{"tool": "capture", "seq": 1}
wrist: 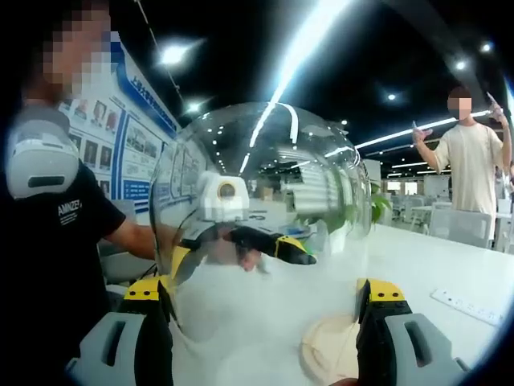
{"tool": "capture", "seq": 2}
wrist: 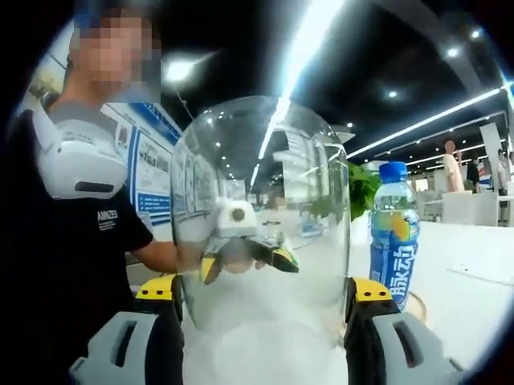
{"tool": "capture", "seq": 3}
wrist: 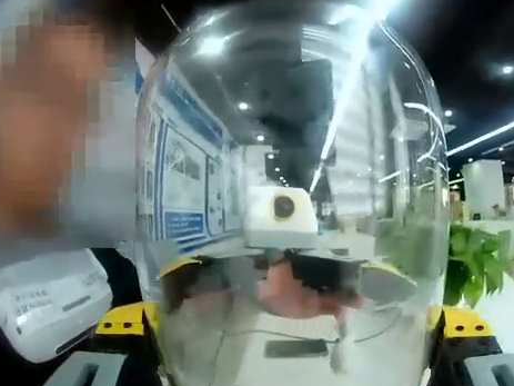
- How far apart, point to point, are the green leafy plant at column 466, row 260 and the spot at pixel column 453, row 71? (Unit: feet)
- Close to 9.3 feet.
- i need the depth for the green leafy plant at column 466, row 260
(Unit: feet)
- Close to 1.1 feet.
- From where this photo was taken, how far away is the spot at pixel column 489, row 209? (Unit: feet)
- 10.6 feet from the camera.
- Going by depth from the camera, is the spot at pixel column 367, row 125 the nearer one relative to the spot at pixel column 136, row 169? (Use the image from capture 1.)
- nope
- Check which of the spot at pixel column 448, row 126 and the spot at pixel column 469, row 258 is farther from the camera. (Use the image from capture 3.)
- The spot at pixel column 448, row 126 is the farther one.
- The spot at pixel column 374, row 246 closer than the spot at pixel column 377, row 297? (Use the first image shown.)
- nope
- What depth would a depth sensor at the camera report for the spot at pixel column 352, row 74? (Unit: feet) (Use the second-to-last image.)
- Somewhere near 6.0 feet.
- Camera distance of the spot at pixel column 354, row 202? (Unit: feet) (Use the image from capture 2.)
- I'd estimate 1.7 feet.
